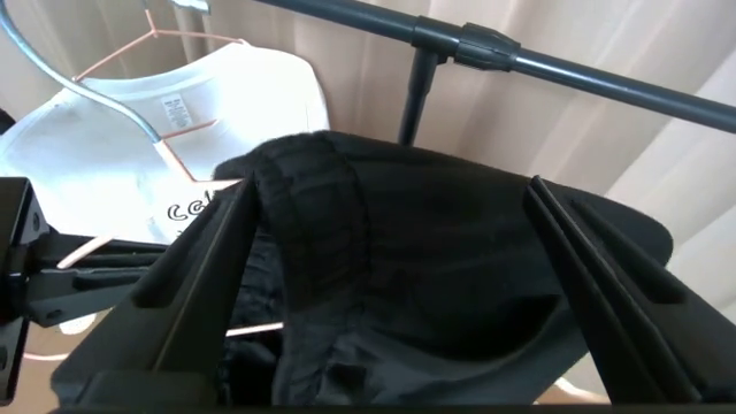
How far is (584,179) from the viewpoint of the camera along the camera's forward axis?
2.274 feet

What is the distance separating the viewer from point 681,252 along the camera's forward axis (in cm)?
82.4

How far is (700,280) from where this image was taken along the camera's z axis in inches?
34.61

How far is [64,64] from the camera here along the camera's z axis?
754 millimetres

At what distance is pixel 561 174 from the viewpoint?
0.707m

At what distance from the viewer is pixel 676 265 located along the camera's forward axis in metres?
0.850

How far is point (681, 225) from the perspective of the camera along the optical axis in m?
0.749

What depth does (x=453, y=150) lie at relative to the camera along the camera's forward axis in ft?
2.340

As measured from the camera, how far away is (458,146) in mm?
713
